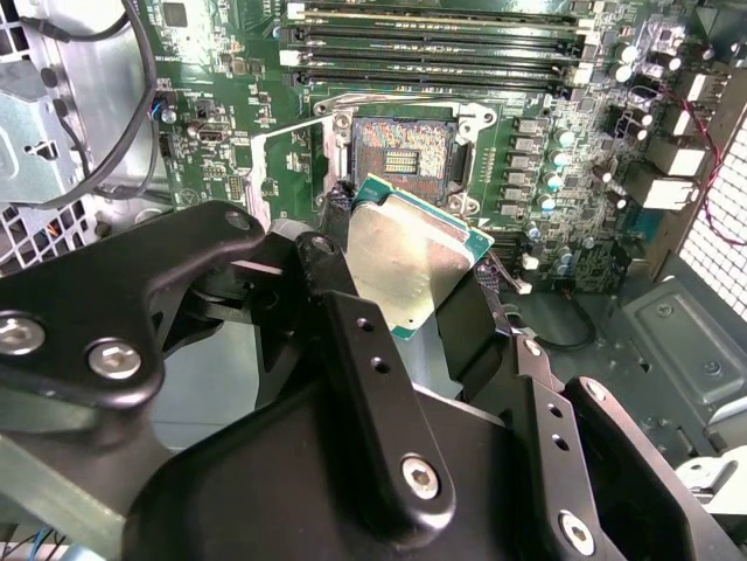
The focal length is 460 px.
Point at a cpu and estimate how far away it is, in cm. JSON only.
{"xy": [411, 258], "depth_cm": 14.0}
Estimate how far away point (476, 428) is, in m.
0.086
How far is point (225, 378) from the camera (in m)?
0.246
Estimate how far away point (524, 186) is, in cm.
28.3
